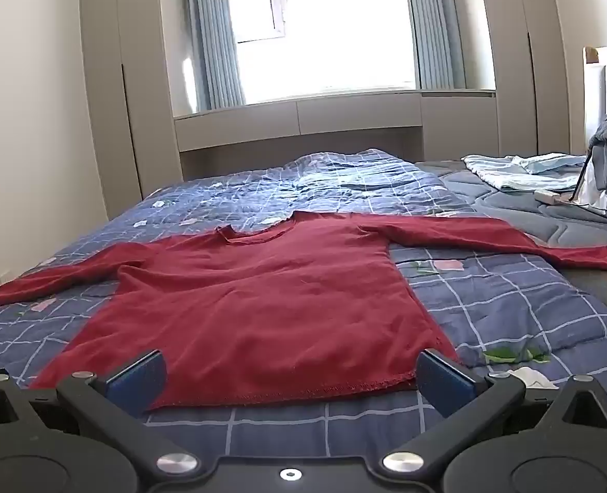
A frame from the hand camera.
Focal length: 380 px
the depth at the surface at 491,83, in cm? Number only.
193.4
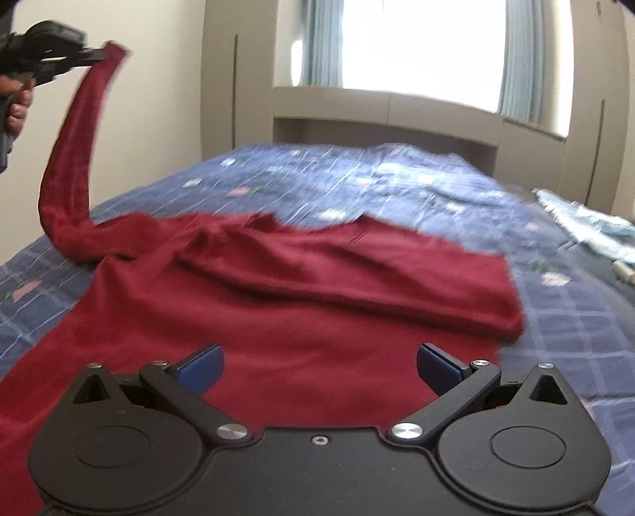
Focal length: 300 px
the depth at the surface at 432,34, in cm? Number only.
160.6
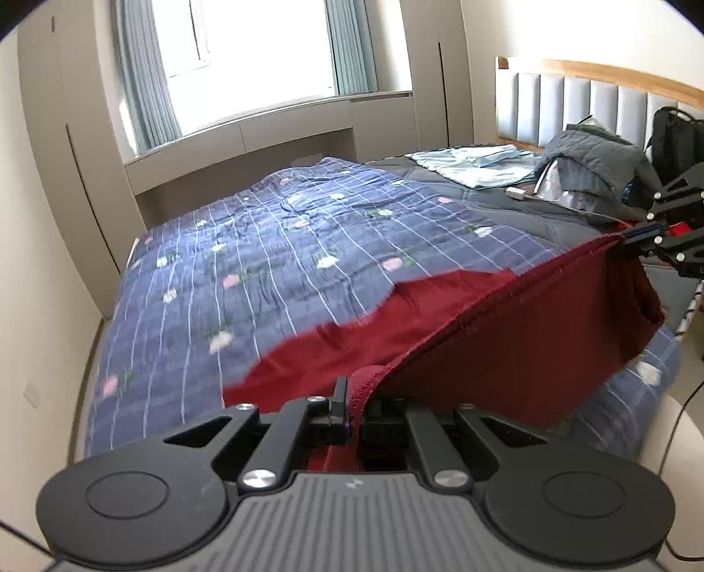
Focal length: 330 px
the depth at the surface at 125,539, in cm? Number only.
3.4
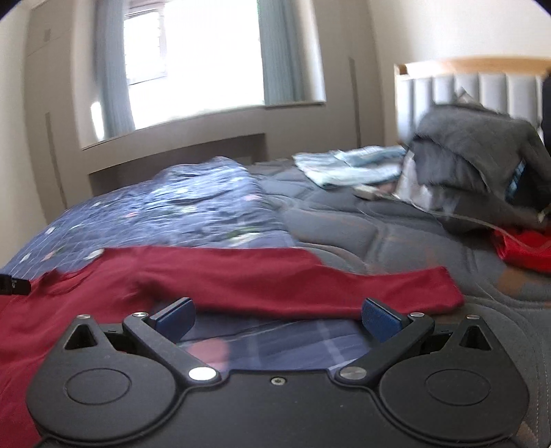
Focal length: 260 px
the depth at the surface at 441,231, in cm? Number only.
42.6
